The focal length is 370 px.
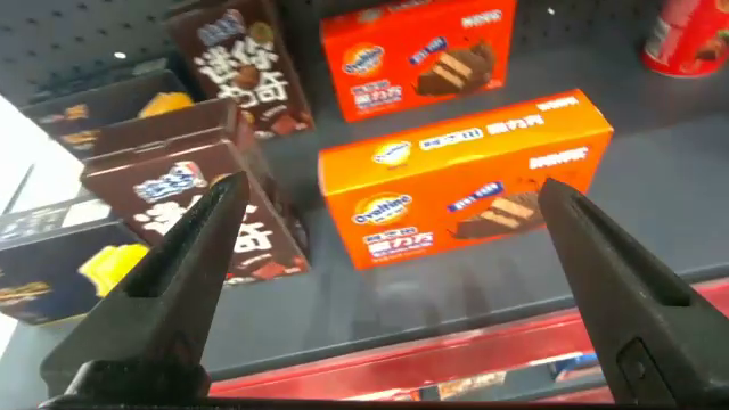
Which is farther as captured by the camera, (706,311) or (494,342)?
(494,342)

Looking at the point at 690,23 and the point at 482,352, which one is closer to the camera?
the point at 482,352

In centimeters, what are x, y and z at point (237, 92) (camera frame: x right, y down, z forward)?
(-12.8, -11.7, 37.4)

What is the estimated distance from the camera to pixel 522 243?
29.6cm

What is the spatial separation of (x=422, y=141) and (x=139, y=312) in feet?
0.629

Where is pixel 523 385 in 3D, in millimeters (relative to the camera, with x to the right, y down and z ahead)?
(258, 287, 612)

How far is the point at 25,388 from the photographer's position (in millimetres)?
303

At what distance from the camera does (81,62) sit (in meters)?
0.371

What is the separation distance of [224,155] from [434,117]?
0.846 ft

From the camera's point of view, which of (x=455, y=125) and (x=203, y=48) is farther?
(x=203, y=48)

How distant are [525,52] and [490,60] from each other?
0.086m

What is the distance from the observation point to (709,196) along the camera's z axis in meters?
0.292

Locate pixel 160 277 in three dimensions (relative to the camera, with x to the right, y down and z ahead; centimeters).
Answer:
(-4.7, 1.5, 8.5)

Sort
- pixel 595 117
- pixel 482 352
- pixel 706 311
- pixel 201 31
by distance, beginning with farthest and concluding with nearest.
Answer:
pixel 201 31
pixel 482 352
pixel 595 117
pixel 706 311

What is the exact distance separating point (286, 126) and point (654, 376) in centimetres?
39.2

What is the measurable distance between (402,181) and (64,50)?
1.206 ft

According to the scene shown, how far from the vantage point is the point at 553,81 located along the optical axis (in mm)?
398

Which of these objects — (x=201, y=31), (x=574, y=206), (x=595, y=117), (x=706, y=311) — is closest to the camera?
(x=706, y=311)

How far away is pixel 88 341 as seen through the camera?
0.069m

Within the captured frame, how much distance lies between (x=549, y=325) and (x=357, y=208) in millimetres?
157

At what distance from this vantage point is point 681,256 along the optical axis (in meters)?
0.267

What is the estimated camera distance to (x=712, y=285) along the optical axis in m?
0.255

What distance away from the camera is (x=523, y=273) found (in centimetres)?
28.1
